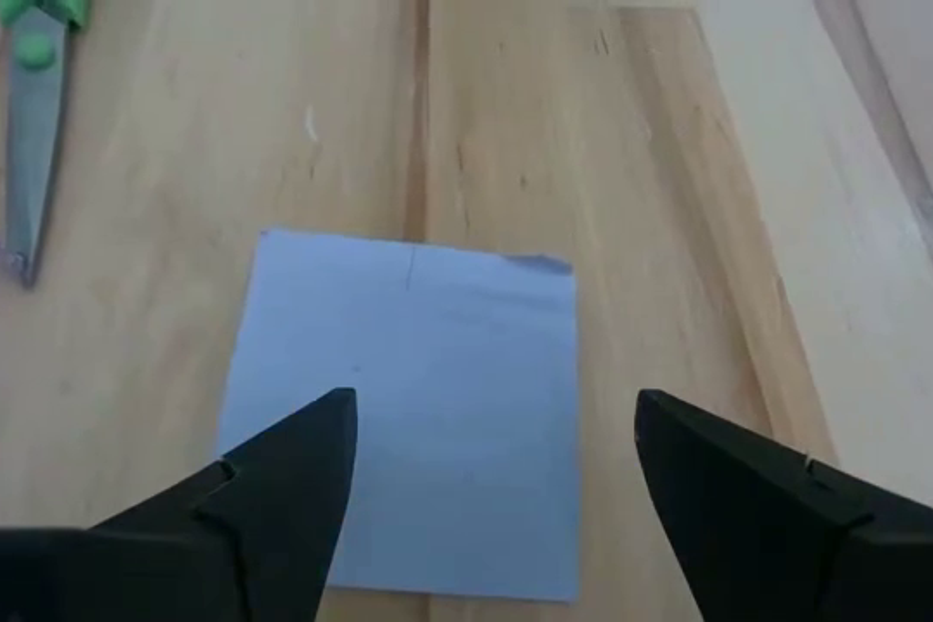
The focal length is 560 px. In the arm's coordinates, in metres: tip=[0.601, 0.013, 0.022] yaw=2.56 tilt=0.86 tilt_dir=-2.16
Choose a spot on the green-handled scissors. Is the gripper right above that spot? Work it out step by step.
Green-handled scissors: at (37, 118)
Where the gripper would land: (495, 440)
Offset right in the picture ≈ -0.137 m
Offset up in the picture ≈ 0.099 m
Picture right, in the arm's axes = (cos(yaw), sin(yaw)) = (cos(2.56), sin(2.56)) = (-0.836, 0.549)
Picture up, in the arm's axes = (-sin(yaw), cos(yaw)) = (-0.549, -0.836)
Move = offset right × picture right + offset up × picture up = -0.137 × (-0.836, 0.549) + 0.099 × (-0.549, -0.836) = (0.060, -0.158) m
Goal = tip + move = (0.601, 0.013) + (0.060, -0.158) = (0.661, -0.145) m
Length of the move = √(0.060² + (-0.158)²) = 0.169 m
Lined up (within 0.02 m)? 0.169 ≥ 0.02, so no
